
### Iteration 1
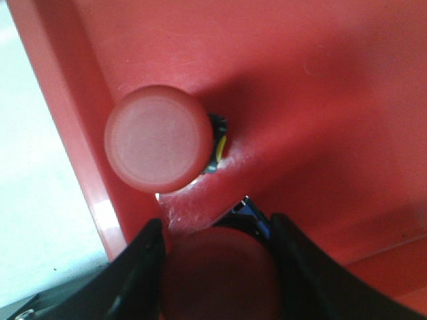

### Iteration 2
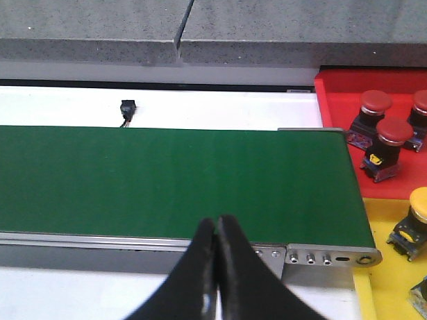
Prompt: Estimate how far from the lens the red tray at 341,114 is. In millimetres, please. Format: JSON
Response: {"estimate_mm": 522}

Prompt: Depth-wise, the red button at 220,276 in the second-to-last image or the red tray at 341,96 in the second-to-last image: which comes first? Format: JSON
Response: {"estimate": "red button"}

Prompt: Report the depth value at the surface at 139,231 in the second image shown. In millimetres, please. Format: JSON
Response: {"estimate_mm": 319}

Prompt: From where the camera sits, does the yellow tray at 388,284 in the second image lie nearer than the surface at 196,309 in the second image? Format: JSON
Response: {"estimate": false}

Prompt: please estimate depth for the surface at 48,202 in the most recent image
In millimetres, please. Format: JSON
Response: {"estimate_mm": 346}

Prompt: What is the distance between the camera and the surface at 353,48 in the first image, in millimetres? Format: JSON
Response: {"estimate_mm": 180}

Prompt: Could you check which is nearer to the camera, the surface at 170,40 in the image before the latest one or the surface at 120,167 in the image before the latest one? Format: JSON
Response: {"estimate": "surface at 120,167 in the image before the latest one"}

